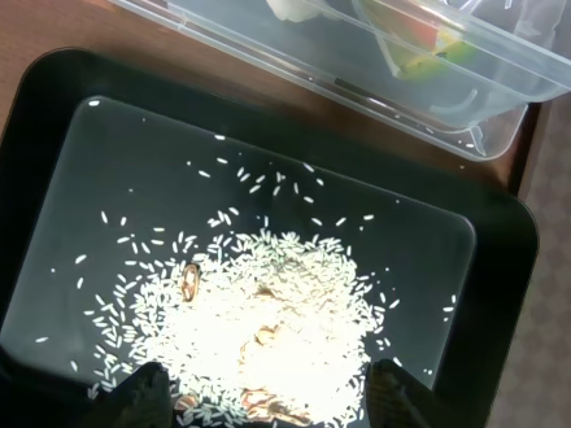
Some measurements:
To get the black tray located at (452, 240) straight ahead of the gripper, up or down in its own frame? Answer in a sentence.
It's down in the gripper's frame.

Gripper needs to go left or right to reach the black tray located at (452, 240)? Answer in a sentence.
I'm going with right.

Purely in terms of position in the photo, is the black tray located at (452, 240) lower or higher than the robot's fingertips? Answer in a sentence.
In the photo, the black tray located at (452, 240) appears higher than the robot's fingertips.

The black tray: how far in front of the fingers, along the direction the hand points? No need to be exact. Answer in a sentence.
It's 154 mm.

